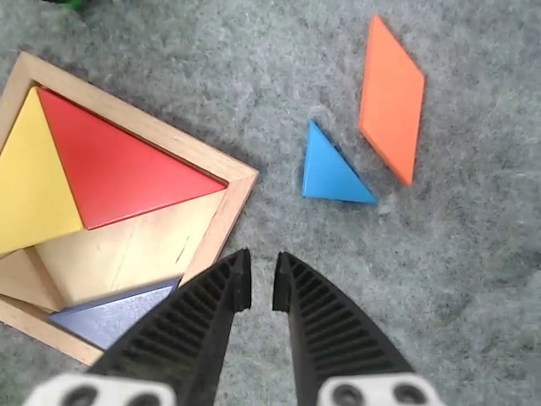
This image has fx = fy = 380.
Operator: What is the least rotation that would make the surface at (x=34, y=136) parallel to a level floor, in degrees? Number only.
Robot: 2
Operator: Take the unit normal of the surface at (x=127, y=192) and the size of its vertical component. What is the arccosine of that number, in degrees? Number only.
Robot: 1
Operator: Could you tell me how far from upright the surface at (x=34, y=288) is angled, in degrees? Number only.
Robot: 86
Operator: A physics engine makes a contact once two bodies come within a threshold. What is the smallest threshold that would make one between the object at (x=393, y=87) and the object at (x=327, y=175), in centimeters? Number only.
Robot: 1.3
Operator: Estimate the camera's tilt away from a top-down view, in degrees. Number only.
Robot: 6
